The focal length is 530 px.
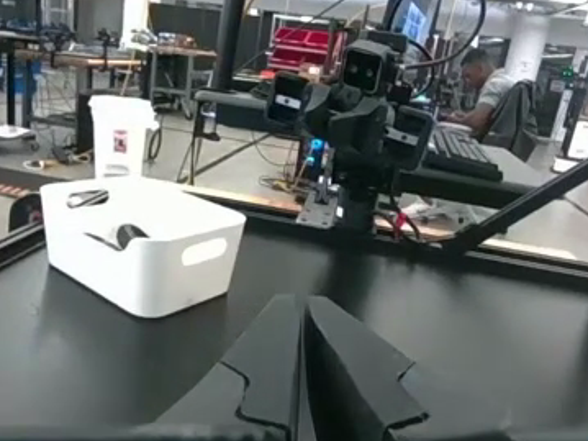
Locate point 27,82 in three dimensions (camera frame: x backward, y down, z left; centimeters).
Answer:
(-431.8, -116.6, 226.3)

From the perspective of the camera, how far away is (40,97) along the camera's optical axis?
15.870 ft

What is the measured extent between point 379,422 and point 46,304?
0.477 m

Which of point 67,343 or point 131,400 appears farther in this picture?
point 67,343

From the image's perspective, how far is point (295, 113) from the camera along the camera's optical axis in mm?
614

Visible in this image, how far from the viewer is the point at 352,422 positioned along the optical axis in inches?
2.85

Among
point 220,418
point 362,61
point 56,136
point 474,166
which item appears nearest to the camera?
point 220,418

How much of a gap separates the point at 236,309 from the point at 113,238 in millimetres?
186

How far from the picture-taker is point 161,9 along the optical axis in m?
4.954

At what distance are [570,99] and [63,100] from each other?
461.4 cm

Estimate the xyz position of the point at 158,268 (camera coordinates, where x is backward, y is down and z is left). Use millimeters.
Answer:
(-457, 42, 120)

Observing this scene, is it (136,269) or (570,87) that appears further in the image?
(570,87)

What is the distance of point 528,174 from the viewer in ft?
3.949

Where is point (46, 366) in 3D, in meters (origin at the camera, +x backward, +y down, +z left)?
(-0.385, 0.110, 0.187)

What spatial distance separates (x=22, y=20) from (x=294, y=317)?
4721 mm

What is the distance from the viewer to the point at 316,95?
0.575 m

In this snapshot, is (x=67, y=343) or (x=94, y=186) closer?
(x=67, y=343)

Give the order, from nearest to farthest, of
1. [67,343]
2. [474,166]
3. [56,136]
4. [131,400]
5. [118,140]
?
[131,400], [67,343], [474,166], [118,140], [56,136]

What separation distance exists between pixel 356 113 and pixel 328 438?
0.489 m

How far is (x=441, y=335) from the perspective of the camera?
0.539 m

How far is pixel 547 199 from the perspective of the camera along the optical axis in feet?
2.352

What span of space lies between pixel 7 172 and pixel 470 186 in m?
3.493

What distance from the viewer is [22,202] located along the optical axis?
650 mm
